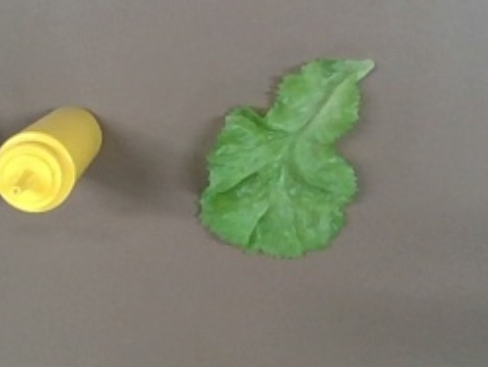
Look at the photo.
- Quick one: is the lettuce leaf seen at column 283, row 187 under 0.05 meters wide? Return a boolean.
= false
